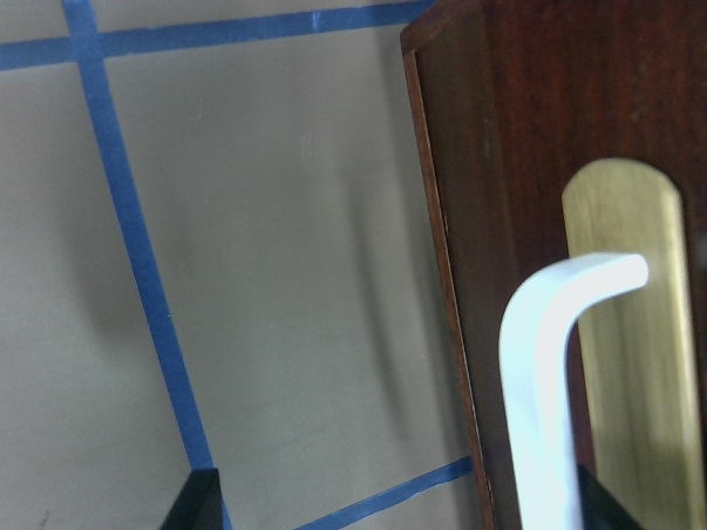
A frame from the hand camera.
(1) Report the horizontal and vertical correction that brings the gripper in line with the handle. Answer in centimetres.
Solution: right: 3.6 / up: 3.3
(2) Give the depth of the handle relative to the camera. Answer in centimetres. Digits only.
Solution: 13.0
